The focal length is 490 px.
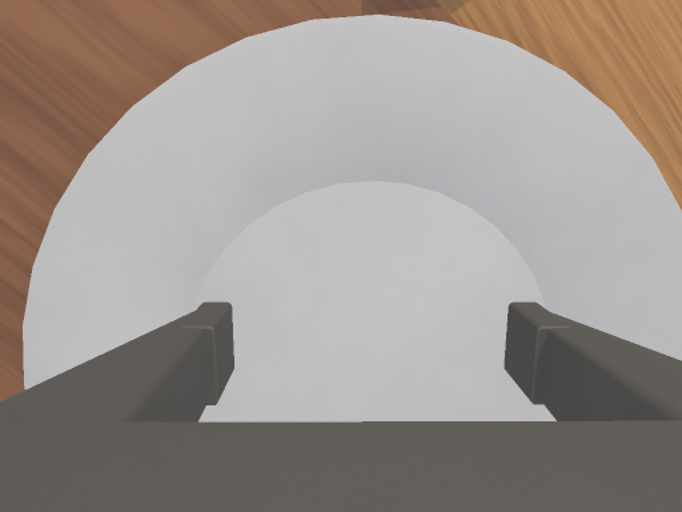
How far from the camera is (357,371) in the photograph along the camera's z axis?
7.17 inches

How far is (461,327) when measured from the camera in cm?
18.1

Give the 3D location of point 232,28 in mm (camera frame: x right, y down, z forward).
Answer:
(-36, -76, 163)

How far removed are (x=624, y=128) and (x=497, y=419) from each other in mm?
113

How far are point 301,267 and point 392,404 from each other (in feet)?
0.207

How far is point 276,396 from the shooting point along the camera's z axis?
0.183 m

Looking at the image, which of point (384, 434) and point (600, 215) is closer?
point (384, 434)

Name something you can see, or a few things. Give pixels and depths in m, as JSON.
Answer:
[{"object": "plate", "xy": [361, 223], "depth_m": 0.172}]

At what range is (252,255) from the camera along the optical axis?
17.3cm

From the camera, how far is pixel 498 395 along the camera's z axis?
18.6cm

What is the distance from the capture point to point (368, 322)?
0.179 metres

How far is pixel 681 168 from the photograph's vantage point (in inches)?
7.06

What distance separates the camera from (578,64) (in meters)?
0.171

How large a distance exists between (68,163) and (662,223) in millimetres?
205

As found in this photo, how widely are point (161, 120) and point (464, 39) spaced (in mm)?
99

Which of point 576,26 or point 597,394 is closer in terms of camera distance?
point 597,394

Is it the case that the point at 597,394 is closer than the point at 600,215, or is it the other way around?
the point at 597,394

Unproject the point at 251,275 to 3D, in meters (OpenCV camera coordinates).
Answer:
(-0.032, 0.007, 0.174)
